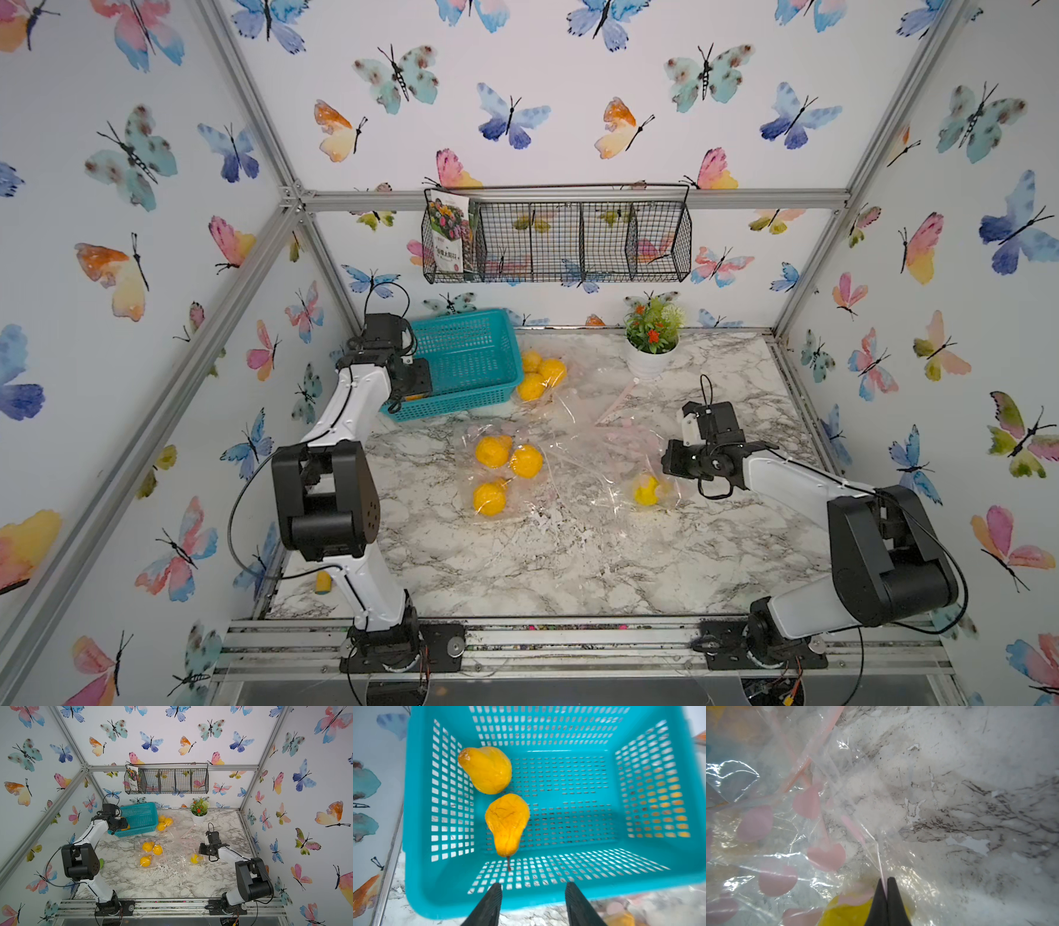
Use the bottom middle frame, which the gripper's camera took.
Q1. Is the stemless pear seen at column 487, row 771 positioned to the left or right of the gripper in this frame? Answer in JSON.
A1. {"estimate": "left"}

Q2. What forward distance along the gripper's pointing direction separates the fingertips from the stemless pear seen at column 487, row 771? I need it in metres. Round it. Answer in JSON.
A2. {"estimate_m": 0.12}

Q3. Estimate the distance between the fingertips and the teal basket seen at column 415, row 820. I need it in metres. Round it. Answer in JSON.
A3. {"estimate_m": 0.13}

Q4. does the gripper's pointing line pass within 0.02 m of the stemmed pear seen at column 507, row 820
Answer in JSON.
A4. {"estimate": false}

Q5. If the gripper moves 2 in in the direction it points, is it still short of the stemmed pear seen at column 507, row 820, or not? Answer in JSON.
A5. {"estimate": true}

